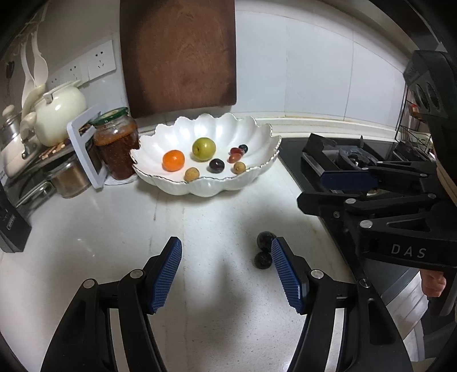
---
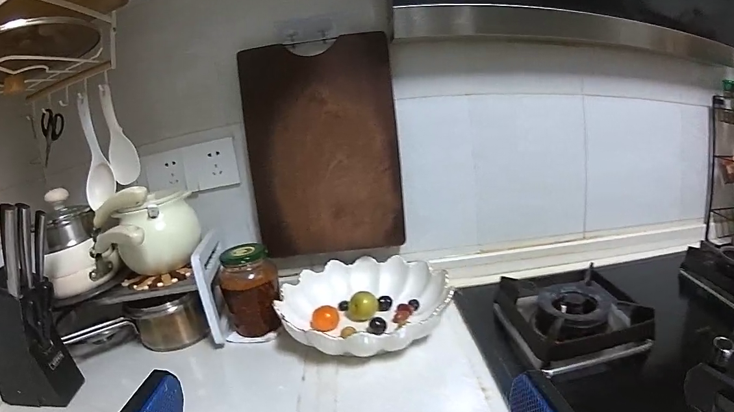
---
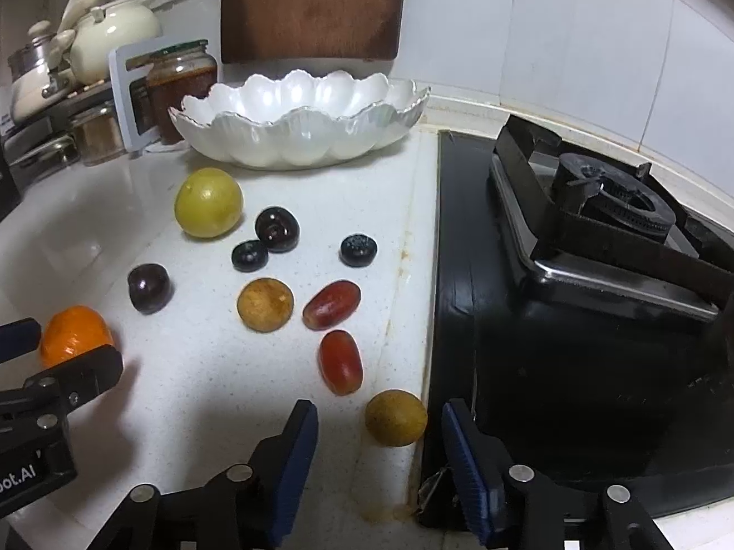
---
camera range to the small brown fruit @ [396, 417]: 11.8 centimetres
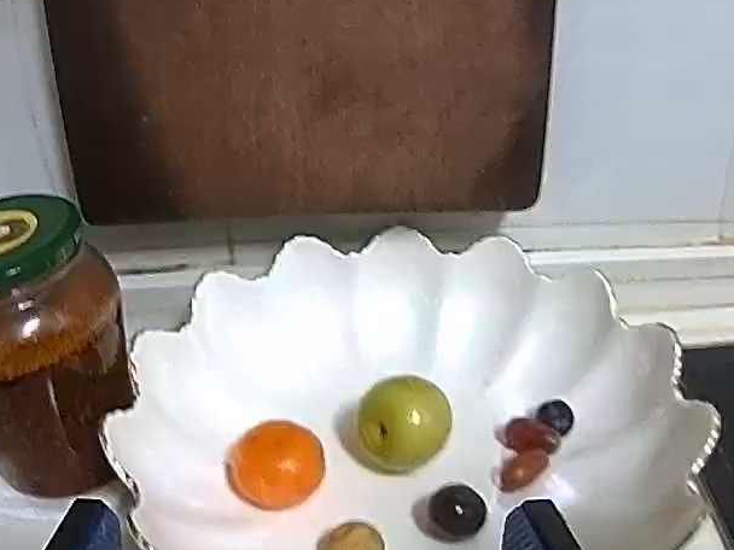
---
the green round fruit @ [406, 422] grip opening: 4.8 centimetres
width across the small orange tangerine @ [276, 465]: 4.7 centimetres
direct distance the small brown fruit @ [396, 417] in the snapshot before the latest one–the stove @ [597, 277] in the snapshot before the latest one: 16.7 centimetres
